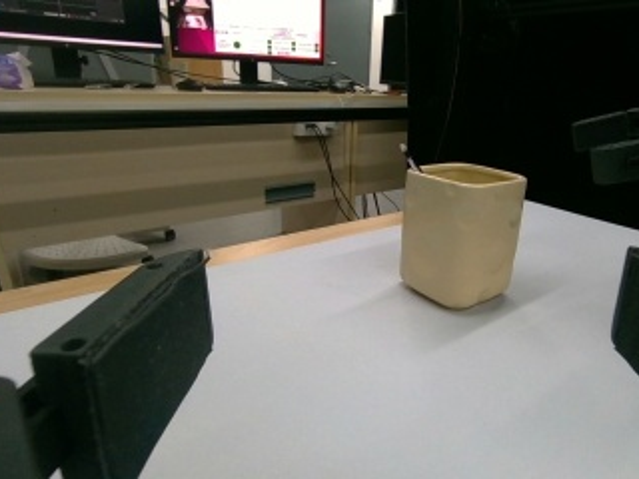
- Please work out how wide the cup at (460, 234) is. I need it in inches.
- 4 in
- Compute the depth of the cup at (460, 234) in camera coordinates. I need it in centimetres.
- 34 cm
